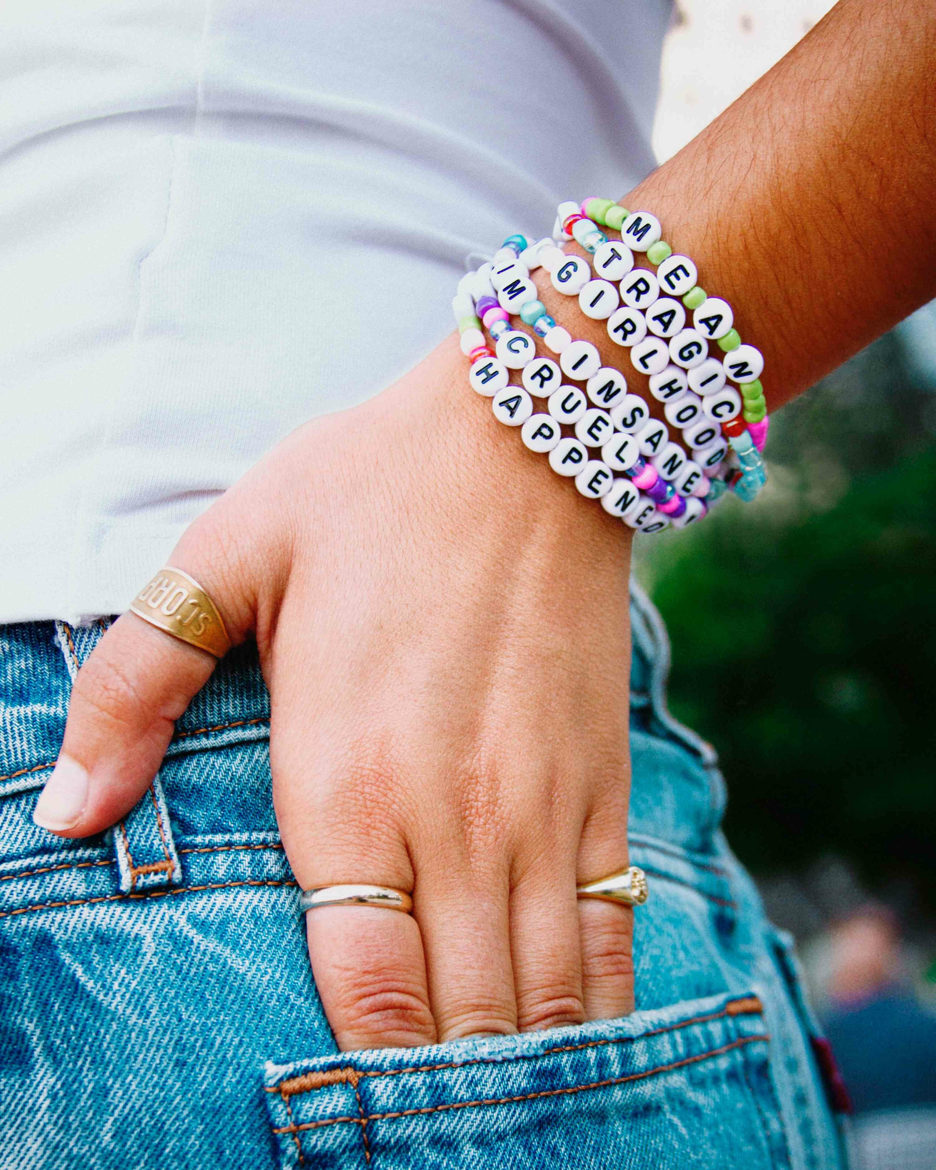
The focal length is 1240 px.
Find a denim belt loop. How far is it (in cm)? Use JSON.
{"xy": [149, 813], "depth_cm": 21.7}
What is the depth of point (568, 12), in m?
0.266
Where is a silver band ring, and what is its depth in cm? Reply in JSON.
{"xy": [356, 898], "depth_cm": 21.5}
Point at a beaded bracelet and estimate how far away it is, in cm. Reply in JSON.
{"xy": [666, 315], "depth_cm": 23.9}
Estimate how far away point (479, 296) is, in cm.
24.1
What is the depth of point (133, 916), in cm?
21.0
